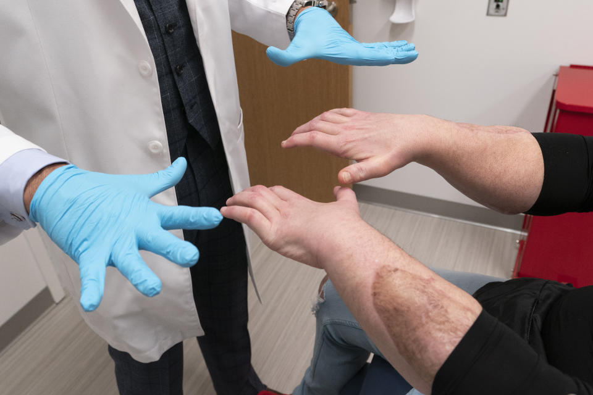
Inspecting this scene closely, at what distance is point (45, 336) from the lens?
5.40ft

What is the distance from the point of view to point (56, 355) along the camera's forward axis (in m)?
1.58

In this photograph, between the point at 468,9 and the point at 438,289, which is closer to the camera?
the point at 438,289

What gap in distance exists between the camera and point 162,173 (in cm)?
72

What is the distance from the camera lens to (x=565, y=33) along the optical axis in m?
1.62

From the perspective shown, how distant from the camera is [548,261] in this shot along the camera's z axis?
64.2 inches

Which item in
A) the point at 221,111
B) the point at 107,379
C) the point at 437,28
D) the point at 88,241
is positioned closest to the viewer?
the point at 88,241

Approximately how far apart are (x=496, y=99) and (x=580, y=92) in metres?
0.43

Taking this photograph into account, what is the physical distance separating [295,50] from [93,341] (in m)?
1.31

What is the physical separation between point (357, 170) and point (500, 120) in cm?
132

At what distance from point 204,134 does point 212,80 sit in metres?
0.12

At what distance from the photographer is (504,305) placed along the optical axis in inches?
31.4

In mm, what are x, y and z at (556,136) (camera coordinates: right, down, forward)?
(546, -129, 938)

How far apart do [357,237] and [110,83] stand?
0.55m

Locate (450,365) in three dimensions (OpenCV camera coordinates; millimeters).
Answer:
(199, 218, 579)

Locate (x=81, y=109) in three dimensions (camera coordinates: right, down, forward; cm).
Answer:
(-41, -17, 86)

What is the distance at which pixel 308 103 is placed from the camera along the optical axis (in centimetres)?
191

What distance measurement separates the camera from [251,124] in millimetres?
2109

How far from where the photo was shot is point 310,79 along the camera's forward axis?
184cm

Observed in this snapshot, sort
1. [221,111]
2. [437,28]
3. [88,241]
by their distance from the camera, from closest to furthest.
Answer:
[88,241] < [221,111] < [437,28]

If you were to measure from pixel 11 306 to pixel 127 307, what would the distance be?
87 centimetres

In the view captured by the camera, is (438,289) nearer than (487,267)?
Yes

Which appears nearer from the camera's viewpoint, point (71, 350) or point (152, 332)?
point (152, 332)
